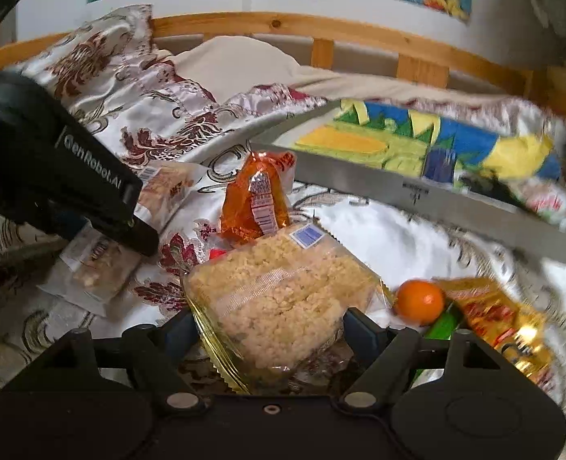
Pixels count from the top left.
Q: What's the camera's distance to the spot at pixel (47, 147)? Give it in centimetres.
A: approx. 7.8 cm
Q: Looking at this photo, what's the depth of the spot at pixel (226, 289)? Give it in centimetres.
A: approx. 13.9 cm
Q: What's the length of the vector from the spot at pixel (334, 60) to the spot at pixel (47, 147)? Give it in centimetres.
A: approx. 64.0 cm
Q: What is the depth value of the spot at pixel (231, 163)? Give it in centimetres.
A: approx. 34.2 cm
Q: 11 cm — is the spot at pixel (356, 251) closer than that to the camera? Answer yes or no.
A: no
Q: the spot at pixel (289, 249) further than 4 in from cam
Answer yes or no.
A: yes
